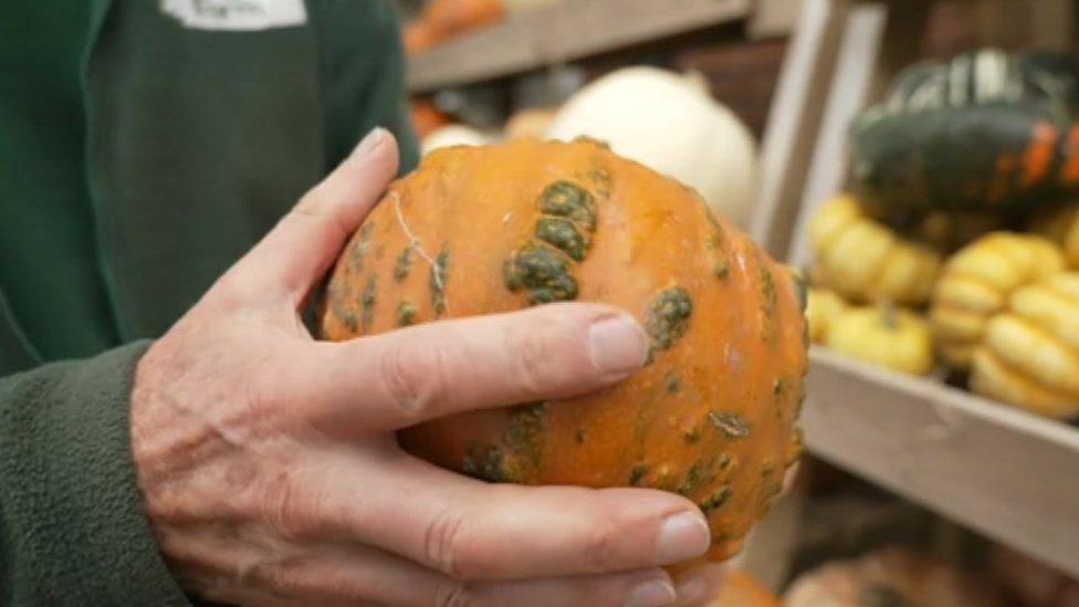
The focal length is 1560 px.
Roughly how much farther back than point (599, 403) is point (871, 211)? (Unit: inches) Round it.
18
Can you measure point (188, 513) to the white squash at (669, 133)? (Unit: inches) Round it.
27
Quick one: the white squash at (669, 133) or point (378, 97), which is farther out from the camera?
white squash at (669, 133)
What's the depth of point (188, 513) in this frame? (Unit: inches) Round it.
18
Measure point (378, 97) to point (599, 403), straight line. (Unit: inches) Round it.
13
